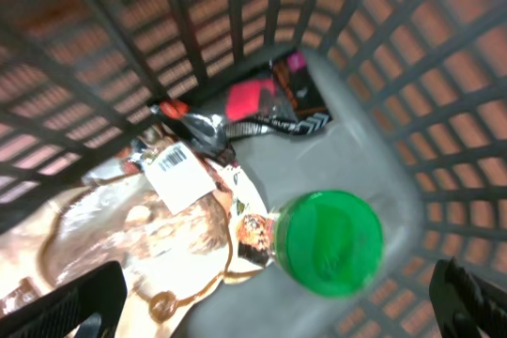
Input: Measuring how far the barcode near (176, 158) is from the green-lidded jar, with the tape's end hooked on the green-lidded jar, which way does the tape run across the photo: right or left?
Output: left
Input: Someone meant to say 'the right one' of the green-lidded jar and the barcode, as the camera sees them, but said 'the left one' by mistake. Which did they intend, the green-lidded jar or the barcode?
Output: the green-lidded jar
